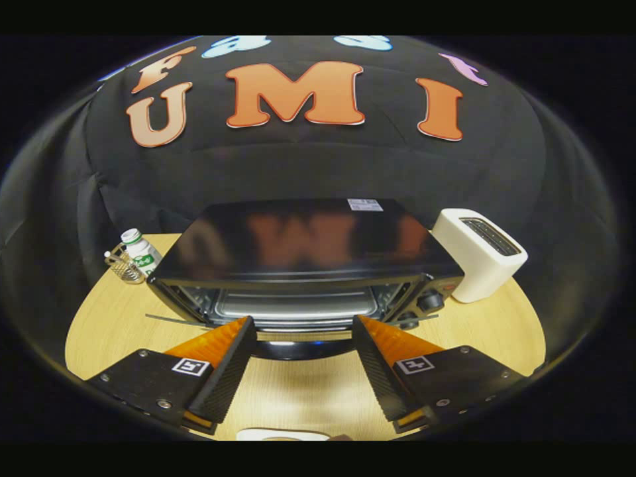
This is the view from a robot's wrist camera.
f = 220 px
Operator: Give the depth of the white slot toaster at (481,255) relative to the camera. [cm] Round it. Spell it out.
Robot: Thirty-one centimetres
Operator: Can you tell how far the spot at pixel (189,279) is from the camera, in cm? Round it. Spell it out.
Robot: Twenty-one centimetres
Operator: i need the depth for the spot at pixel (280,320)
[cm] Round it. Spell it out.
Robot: Twenty-nine centimetres
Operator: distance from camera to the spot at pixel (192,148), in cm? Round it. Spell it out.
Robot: Fifty centimetres
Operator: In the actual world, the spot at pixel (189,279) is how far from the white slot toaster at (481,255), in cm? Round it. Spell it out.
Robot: Forty-five centimetres
